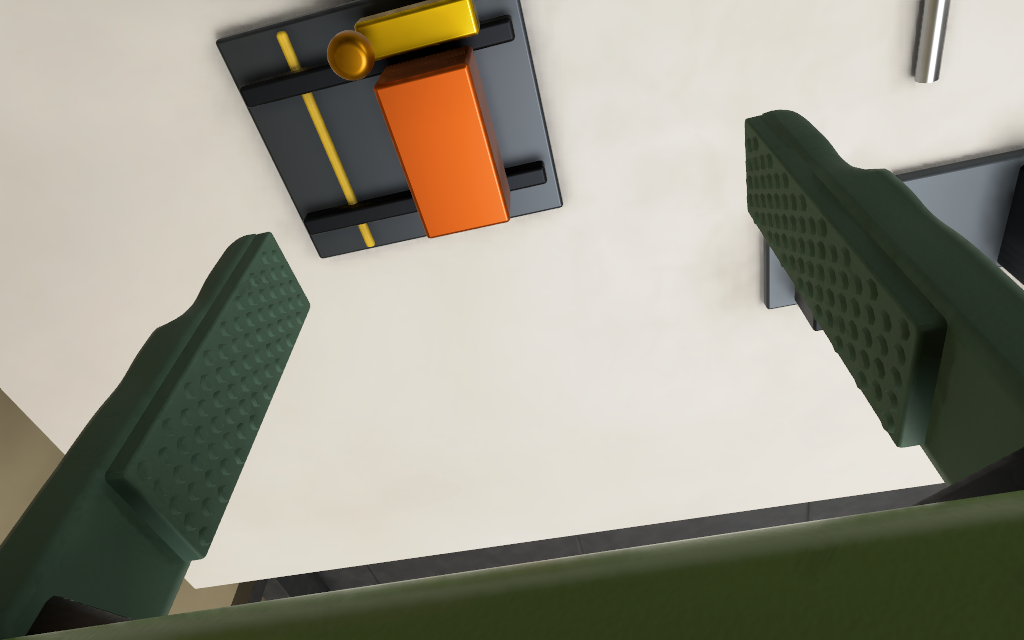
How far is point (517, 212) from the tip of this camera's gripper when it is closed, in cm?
20.4

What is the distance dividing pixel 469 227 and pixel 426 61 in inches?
2.84

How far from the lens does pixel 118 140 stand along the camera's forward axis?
33.0cm

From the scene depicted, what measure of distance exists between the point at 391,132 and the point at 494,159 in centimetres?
4.4

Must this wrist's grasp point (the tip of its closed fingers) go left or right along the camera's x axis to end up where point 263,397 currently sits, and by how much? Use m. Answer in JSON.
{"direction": "left", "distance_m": 0.049}

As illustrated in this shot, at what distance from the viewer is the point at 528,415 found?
17.62 inches

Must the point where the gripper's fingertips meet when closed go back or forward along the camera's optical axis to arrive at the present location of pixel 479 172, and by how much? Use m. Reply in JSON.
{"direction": "forward", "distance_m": 0.133}

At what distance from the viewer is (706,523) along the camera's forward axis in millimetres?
1696

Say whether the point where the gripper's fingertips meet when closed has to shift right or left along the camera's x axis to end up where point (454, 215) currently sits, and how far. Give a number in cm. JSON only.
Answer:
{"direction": "left", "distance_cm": 2.5}

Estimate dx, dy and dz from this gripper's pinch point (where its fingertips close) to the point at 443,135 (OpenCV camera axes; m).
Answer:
(-0.027, -0.055, 0.124)

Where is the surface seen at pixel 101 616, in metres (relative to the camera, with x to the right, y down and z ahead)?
(-0.048, 0.035, 0.075)

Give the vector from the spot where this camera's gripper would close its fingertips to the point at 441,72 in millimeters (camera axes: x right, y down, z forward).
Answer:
(-27, -75, 109)

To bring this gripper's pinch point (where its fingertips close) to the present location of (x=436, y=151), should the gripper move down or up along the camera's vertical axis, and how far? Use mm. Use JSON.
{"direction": "up", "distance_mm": 49}

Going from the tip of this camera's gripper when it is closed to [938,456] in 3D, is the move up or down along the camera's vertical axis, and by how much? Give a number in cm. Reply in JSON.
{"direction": "down", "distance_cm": 4.0}

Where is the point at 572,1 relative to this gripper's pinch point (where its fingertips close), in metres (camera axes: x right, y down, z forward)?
(0.028, -0.122, 0.146)

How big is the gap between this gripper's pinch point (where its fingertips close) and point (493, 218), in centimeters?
14.9

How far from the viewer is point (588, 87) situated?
313mm

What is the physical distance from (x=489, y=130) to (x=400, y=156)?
4.0 centimetres

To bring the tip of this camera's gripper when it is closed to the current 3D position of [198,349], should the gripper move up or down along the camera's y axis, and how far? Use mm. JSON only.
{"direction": "down", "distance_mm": 27}

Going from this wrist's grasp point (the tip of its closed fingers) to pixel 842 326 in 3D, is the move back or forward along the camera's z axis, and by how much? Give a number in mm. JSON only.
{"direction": "back", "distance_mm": 46}
